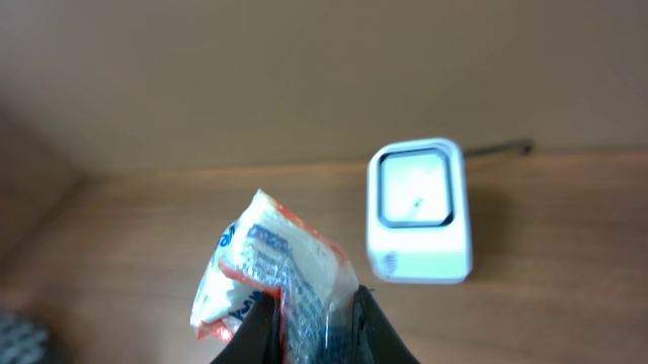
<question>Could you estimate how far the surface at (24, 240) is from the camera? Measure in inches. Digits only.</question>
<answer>26.5</answer>
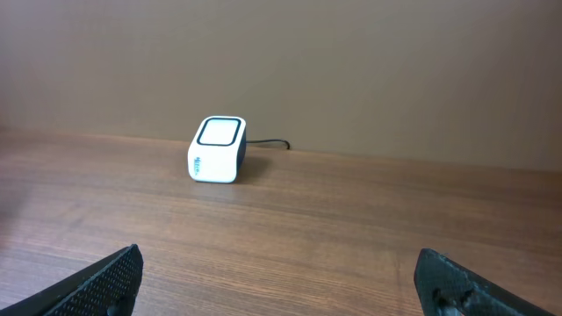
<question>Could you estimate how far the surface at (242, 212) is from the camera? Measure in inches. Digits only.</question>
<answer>17.1</answer>
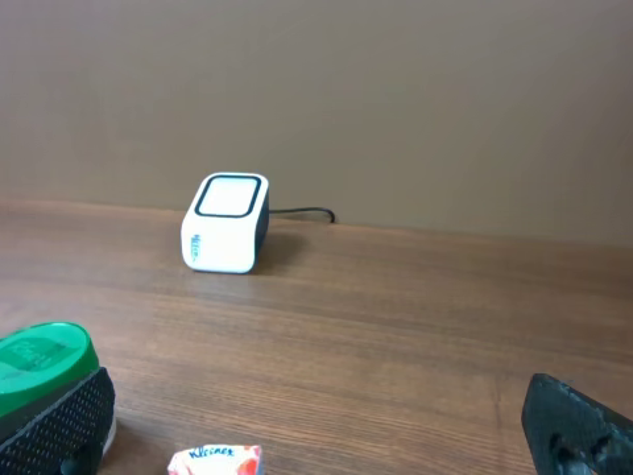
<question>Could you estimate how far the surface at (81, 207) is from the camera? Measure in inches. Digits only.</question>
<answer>28.0</answer>
